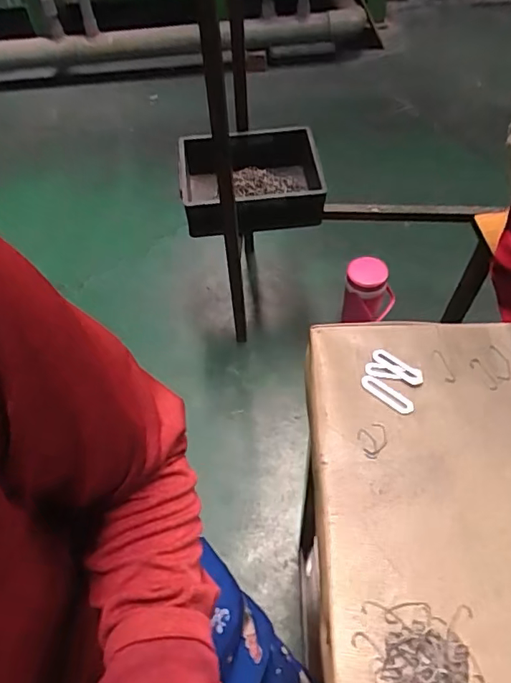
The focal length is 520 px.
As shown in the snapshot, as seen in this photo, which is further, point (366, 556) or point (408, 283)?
point (408, 283)

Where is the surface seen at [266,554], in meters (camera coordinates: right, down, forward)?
(0.026, 0.487, 1.196)

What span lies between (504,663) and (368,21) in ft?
9.11

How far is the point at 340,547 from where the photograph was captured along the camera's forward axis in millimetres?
429

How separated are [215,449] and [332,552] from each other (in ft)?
3.27

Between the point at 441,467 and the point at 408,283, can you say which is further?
the point at 408,283

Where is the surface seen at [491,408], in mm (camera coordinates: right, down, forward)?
(223, 63, 498)

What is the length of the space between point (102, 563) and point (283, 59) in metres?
2.80

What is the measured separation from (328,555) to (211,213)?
94.3 centimetres

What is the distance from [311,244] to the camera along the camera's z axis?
69.46 inches

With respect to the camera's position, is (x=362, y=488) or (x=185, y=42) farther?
(x=185, y=42)

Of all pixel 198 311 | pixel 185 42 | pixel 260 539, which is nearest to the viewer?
pixel 260 539

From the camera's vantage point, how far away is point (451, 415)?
49.4 cm

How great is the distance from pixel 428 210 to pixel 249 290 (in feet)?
1.89

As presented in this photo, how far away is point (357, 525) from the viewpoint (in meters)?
0.44

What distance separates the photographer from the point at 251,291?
1.67m

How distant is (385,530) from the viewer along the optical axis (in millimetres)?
434

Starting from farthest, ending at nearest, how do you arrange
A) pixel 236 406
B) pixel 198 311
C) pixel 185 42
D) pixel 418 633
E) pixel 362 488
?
pixel 185 42 → pixel 198 311 → pixel 236 406 → pixel 362 488 → pixel 418 633

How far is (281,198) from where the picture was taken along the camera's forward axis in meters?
1.24

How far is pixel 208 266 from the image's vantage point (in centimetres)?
174.3

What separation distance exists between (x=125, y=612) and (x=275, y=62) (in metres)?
2.79

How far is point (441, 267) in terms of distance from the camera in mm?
1680

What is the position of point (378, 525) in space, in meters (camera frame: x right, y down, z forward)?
(0.102, 0.153, 0.438)
